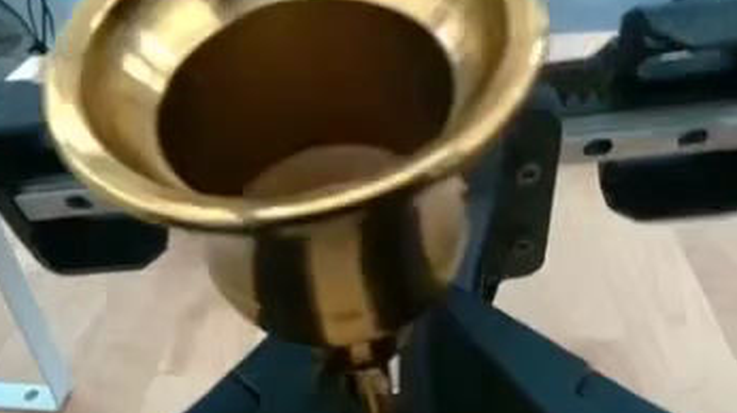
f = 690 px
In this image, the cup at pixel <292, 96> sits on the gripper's left.
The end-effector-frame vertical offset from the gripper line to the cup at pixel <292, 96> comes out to 36 mm up.
